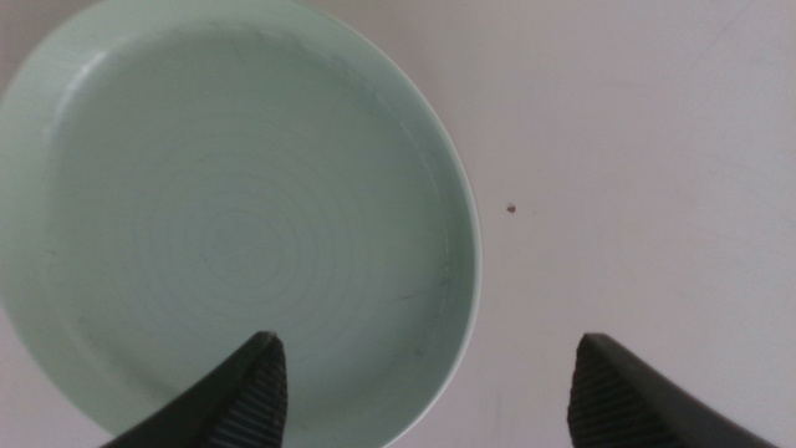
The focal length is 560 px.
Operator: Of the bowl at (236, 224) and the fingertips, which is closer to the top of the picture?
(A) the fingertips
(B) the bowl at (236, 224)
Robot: B
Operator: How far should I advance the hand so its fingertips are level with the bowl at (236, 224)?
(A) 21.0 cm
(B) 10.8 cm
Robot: B
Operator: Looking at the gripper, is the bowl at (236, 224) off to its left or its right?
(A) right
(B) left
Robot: B
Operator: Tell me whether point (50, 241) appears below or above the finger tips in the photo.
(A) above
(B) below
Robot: A
